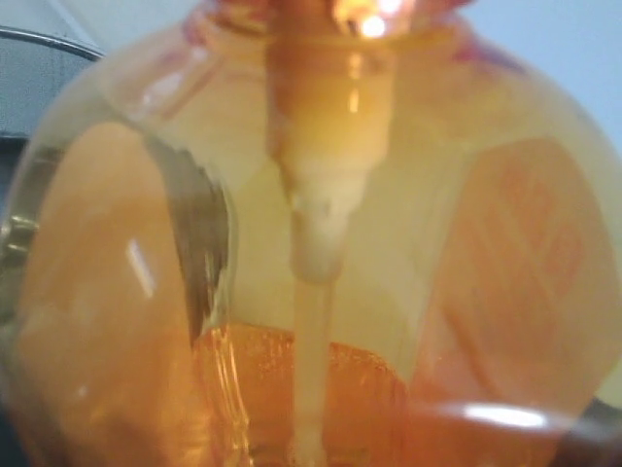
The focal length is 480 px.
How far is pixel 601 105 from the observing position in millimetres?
361

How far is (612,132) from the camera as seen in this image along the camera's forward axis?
1.189 feet

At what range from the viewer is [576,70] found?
1.195 ft

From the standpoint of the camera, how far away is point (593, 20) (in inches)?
13.53

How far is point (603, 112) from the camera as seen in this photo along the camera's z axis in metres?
0.362

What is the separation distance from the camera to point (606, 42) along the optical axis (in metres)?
0.343

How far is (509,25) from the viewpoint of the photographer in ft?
1.268

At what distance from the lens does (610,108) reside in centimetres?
35.8
